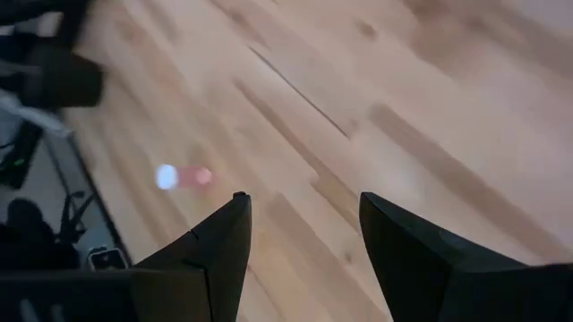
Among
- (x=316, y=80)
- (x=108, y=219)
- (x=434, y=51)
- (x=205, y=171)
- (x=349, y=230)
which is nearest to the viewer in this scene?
(x=434, y=51)

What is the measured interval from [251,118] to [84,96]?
0.35 meters

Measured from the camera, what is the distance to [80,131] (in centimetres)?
56.3

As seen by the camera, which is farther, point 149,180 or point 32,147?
point 32,147

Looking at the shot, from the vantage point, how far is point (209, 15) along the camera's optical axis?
0.37 m

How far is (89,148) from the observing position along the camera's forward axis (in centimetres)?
53.9

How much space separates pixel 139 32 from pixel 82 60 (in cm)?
10.6

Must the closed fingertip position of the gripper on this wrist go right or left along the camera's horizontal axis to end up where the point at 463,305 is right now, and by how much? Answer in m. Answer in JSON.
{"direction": "right", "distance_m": 0.024}

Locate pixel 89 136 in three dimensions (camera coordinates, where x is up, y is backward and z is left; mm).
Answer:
(40, -539, 363)

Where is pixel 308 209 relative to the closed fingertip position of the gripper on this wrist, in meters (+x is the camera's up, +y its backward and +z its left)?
(-0.032, -0.174, -0.013)

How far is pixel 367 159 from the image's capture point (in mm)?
253

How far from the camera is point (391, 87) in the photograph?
9.58 inches

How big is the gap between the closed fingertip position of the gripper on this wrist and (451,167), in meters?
0.16

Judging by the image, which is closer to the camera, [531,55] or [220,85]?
[531,55]

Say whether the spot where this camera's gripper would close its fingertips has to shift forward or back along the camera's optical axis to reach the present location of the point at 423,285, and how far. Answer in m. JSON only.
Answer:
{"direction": "back", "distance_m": 0.042}

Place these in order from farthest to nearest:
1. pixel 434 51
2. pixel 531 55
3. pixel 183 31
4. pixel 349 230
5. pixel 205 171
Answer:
pixel 183 31 > pixel 205 171 > pixel 349 230 > pixel 434 51 > pixel 531 55

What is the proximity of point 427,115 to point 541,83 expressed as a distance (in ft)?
0.23

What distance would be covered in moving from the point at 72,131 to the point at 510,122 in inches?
27.46

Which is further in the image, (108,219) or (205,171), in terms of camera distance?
(108,219)

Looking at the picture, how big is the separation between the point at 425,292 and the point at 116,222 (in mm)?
522

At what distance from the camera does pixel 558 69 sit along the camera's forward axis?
0.19 metres

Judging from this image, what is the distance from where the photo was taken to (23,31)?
47.5 centimetres

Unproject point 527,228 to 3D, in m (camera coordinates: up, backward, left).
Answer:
(-0.047, -0.192, -0.163)

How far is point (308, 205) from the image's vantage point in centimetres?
28.4

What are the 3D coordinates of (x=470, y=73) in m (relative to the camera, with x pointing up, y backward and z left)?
(0.062, -0.212, -0.137)

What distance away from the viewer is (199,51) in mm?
377

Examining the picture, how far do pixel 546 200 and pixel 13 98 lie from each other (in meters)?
0.66
